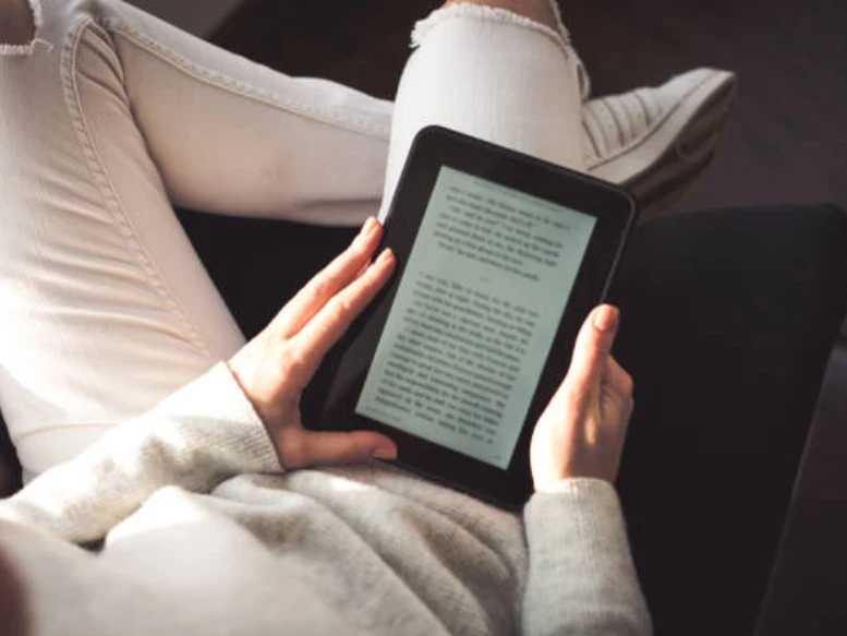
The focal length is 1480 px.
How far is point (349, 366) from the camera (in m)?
0.853
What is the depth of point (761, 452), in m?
0.872
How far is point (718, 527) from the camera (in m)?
0.867
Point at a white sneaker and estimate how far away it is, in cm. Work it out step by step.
Position in the image: (658, 135)
Opposite edges: (594, 176), (736, 85)
Span in the image = √((736 − 594)² + (176 − 85)²) = 169 px
Real span ≈ 12.0 cm
Depth = focal length × real span ÷ span in the image = 1480 × 12.0 ÷ 169 = 105.1 cm
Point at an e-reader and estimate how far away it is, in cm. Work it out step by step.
Position in the image: (476, 310)
Opposite edges: (414, 470), (532, 159)
Span in the image = √((532 − 414)² + (470 − 159)²) = 333 px
Real span ≈ 18.9 cm
Depth = focal length × real span ÷ span in the image = 1480 × 18.9 ÷ 333 = 84.0 cm
